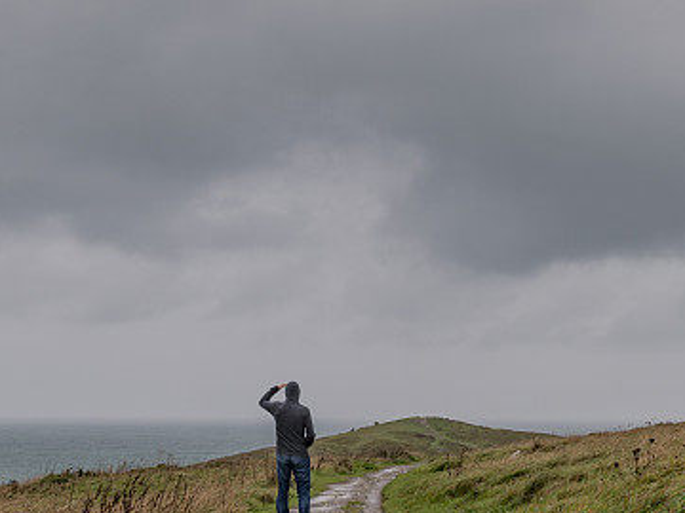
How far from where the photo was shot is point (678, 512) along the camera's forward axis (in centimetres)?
1765

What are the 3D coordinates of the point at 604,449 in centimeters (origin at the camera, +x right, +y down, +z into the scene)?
(945, 689, 3227)

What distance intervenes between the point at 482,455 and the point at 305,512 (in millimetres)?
25921

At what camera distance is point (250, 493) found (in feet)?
118

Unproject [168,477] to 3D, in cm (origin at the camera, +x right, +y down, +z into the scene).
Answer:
(-759, 961, 3992)

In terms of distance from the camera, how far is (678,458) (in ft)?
71.9

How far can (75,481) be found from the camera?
41.3 meters

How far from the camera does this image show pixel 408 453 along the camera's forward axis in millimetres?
81139

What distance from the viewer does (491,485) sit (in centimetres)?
2964

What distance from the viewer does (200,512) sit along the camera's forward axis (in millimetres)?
23844

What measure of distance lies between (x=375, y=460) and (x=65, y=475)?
1230 inches

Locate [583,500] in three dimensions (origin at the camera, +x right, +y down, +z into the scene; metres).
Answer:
(5.67, 5.69, 21.20)

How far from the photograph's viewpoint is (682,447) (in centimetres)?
2454

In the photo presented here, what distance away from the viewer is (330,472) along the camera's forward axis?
185 ft
